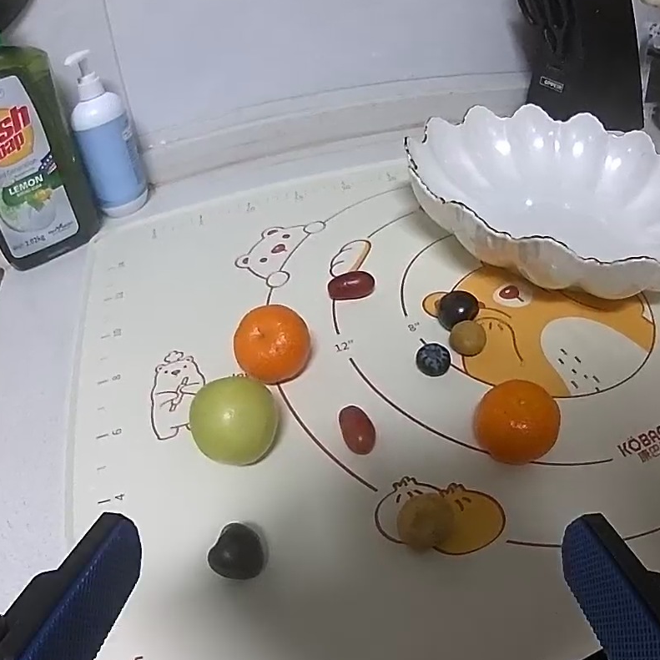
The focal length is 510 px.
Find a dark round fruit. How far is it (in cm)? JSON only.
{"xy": [433, 359], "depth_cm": 31.3}
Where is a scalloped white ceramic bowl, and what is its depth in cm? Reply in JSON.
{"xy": [567, 204], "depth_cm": 45.0}
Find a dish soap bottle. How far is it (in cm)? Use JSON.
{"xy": [2, 107], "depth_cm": 33.5}
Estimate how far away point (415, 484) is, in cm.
27.0
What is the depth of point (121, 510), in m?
0.267
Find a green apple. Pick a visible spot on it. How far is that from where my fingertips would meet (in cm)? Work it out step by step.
Where the fingertips would meet: at (350, 504), depth ~ 13.1 cm
Green apple: at (234, 411), depth ~ 25.8 cm
Ahead = object depth - fingertip depth = 25.8 - 13.1 = 12.7 cm
Right of the fingertips ~ -6.0 cm
Down from the fingertips ~ -1.4 cm
Distance = sqrt(ahead**2 + right**2 + down**2) = sqrt(12.7**2 + (-6.0)**2 + (-1.4)**2) = 14.1 cm
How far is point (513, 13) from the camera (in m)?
0.545
